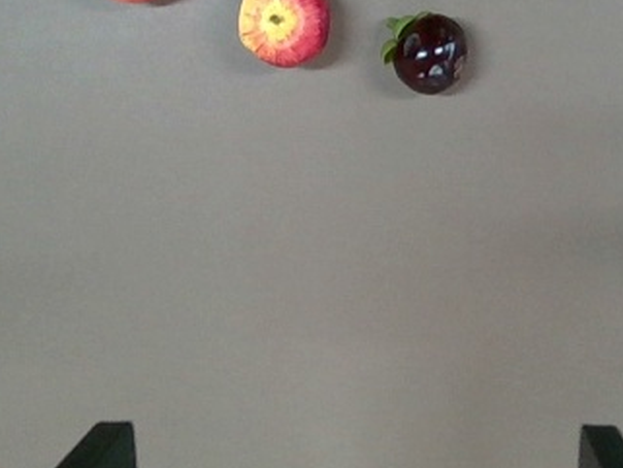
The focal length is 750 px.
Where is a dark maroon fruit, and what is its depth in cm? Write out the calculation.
Position in the image: (426, 49)
Edge pixels: (383, 53), (466, 53)
Size in the image = 466 - 383 = 83 px
Actual size ≈ 6.7 cm
Distance from the camera = focal length × actual size / size in the image = 750 × 6.7 / 83 = 60.5 cm
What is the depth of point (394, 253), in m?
0.65
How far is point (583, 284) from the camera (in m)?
0.65
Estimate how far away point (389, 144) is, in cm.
63.4
